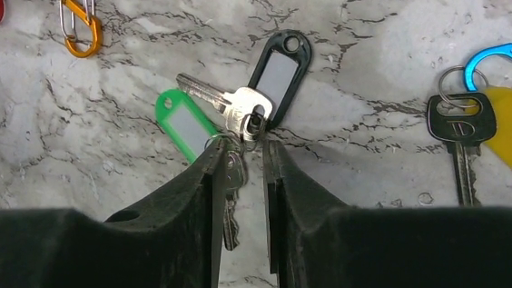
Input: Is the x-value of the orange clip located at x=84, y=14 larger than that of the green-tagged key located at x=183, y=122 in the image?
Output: no
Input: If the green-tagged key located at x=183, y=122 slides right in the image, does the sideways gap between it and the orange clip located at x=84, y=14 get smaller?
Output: no
